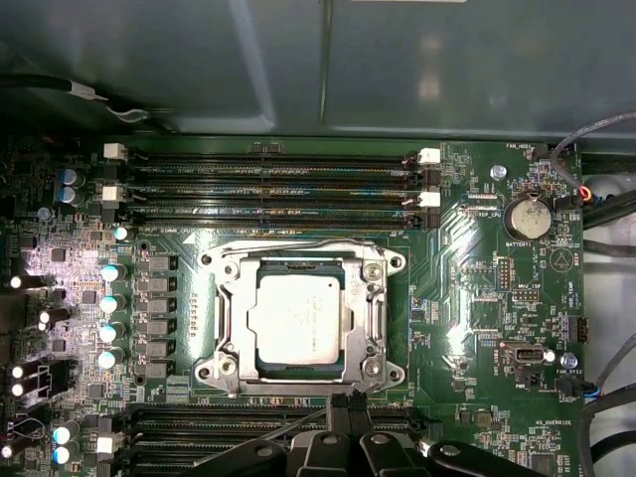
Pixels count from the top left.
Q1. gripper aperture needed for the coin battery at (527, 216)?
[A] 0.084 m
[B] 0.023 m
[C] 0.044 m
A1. B

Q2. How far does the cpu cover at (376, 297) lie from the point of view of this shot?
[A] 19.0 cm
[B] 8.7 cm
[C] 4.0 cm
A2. A

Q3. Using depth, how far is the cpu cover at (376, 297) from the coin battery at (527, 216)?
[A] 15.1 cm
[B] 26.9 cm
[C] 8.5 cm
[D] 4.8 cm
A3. C

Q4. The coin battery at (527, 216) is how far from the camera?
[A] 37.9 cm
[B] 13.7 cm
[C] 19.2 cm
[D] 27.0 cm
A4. C

